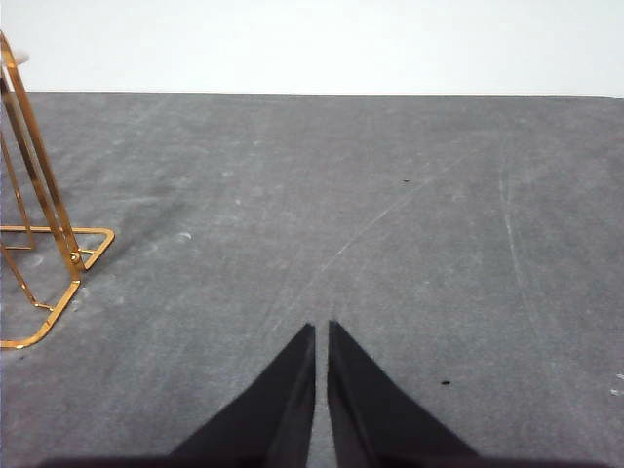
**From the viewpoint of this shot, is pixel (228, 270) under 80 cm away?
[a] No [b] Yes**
b

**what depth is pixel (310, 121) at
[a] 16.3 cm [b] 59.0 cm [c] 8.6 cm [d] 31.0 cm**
b

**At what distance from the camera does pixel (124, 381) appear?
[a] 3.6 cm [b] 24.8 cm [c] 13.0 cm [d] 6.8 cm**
b

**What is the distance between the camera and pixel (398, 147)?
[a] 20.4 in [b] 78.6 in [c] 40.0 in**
a

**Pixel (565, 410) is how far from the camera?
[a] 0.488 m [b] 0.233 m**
b

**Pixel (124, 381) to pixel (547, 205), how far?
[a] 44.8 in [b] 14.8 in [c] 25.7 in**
b

